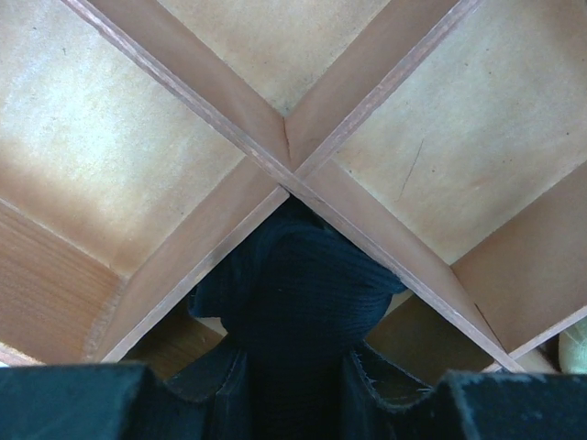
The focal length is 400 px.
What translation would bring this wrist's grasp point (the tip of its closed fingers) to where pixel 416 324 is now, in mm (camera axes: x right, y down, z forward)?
(48, 4, 11)

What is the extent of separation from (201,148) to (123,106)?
0.03 m

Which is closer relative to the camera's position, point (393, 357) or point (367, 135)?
point (367, 135)

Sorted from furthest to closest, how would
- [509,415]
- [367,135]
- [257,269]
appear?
[367,135], [257,269], [509,415]

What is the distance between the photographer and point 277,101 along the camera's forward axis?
12.2 cm

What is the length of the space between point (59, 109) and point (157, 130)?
29 mm

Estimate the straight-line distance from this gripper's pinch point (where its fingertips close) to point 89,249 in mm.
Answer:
81

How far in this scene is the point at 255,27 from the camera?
0.369 ft

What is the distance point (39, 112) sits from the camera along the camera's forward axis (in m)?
0.12

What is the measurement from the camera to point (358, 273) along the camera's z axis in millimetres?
100

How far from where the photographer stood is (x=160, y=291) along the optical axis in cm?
11.3

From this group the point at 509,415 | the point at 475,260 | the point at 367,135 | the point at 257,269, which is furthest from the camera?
the point at 475,260

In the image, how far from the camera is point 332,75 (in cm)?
11.0

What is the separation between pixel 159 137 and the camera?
127mm

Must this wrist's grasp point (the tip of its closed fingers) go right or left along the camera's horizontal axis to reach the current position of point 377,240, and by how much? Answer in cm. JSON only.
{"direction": "right", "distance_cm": 2.0}

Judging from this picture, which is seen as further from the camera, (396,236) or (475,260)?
(475,260)

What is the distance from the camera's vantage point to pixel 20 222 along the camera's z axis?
5.46 inches

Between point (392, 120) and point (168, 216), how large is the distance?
8.3 centimetres

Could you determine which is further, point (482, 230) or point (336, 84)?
point (482, 230)

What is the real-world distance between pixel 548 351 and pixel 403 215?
94 mm

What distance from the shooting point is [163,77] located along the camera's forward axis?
78 mm

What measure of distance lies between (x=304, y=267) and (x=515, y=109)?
0.09 metres

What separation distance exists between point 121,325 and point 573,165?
6.29 inches

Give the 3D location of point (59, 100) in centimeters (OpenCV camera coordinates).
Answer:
(-7.1, -3.6, 12.1)

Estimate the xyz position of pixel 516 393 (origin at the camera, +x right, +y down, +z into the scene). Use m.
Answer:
(0.018, 0.014, 0.031)

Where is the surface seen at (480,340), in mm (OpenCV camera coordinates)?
(54, 35, 112)
